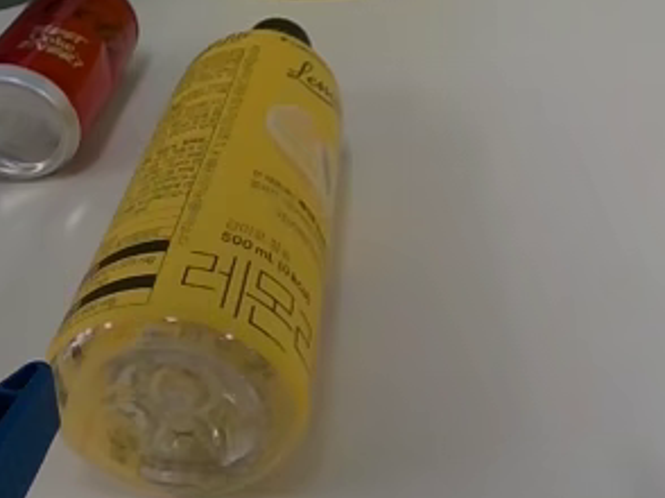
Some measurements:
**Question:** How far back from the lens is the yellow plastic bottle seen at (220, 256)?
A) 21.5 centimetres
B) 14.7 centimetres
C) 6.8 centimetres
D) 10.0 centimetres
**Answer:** A

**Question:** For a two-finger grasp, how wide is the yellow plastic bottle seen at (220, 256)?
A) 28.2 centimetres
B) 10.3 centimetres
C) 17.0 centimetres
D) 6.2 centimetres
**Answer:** D

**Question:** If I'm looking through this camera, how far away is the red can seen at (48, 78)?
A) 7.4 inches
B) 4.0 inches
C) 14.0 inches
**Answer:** C

